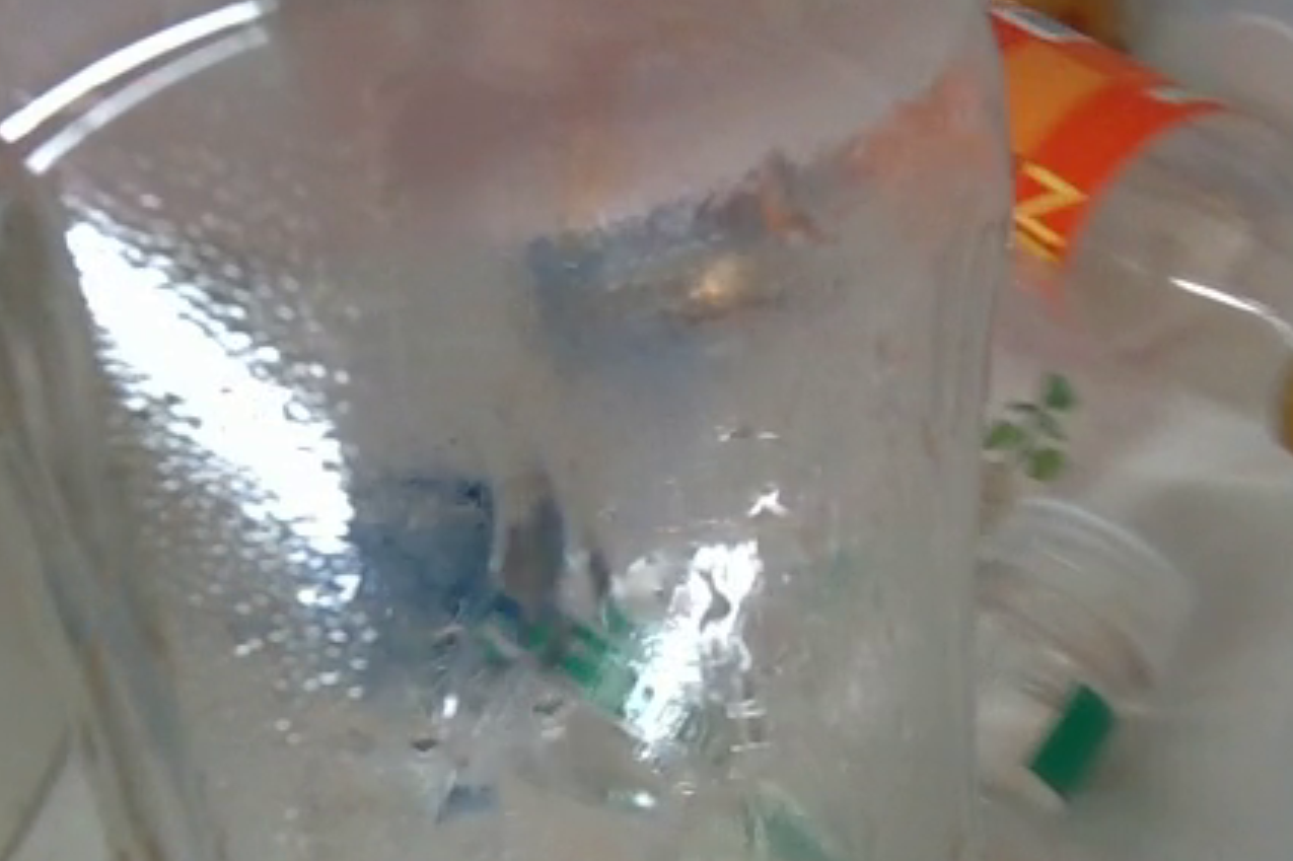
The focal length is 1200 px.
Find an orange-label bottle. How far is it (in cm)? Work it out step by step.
Position in the image: (1087, 101)
Edges: (1017, 237), (1111, 49)
Span in pixels = √((1111 − 1017)² + (237 − 49)²) = 210 px
True span ≈ 4.8 cm
Distance = focal length × true span / span in pixels = 1200 × 4.8 / 210 = 27.4 cm
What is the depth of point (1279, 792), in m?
0.219
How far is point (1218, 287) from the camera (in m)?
0.250
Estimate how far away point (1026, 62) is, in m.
0.272
